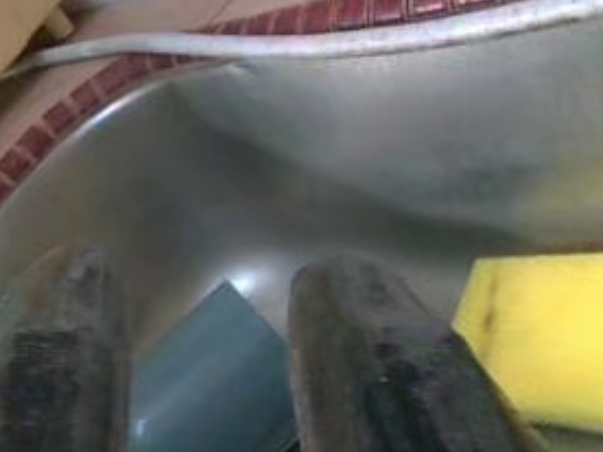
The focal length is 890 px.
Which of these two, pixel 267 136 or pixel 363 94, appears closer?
pixel 363 94

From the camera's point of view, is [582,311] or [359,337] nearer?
[359,337]

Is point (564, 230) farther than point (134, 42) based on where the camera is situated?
No

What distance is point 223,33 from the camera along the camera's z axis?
41.5 centimetres

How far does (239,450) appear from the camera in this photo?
0.39 m

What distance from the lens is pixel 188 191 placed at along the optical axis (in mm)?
478

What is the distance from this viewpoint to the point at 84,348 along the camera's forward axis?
7.2 centimetres

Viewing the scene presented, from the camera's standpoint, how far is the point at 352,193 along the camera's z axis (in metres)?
0.42

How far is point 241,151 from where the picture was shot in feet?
1.47

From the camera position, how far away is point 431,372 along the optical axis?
0.07 metres

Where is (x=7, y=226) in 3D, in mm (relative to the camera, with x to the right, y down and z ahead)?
(-160, 0, 458)

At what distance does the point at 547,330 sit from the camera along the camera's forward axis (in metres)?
0.35

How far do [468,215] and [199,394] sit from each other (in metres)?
0.14

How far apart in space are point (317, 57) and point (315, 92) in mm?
27

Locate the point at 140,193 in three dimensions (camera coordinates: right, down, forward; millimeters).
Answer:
(-90, -18, 481)

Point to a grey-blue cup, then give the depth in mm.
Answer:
(206, 391), 382 mm

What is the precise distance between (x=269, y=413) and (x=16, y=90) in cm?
28.7

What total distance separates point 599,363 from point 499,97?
10.2cm
